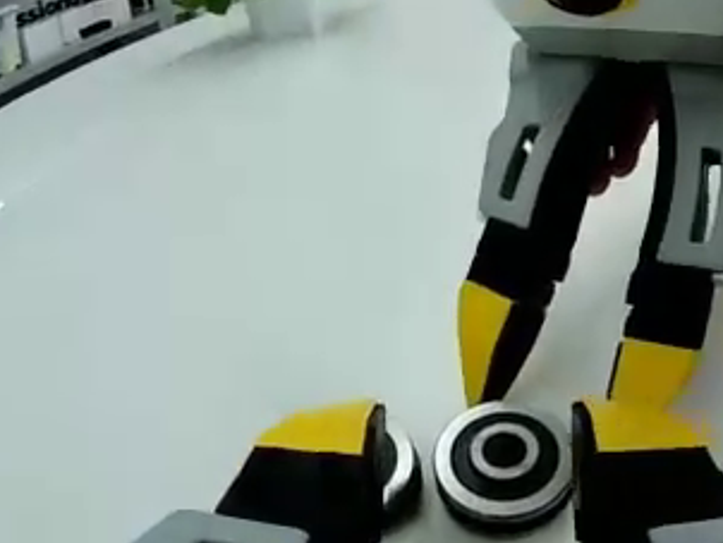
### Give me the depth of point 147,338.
~23.6 centimetres

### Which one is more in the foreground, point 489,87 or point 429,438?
point 429,438

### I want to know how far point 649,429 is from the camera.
~8.9 centimetres

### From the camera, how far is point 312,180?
~33.5 centimetres

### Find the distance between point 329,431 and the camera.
~10.2 centimetres

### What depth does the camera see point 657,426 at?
~8.9 centimetres

